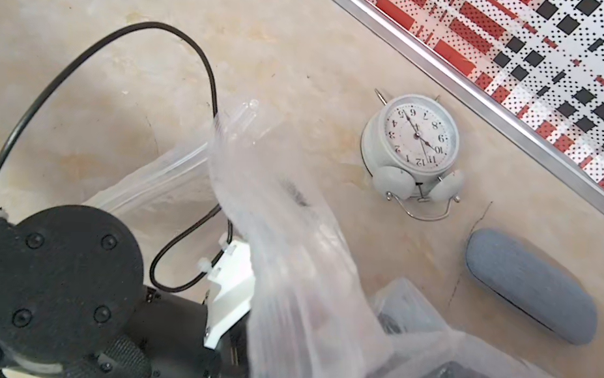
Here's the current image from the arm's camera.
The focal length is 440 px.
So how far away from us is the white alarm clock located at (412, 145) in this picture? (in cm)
Depth: 53.7cm.
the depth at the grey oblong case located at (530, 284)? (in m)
That's 0.518m.
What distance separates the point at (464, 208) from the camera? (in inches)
I'd say 22.6in.
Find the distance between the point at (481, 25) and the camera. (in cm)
Depth: 58.7cm.
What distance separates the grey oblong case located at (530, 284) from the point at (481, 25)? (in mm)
Just about 320mm.
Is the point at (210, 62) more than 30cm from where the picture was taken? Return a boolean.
true
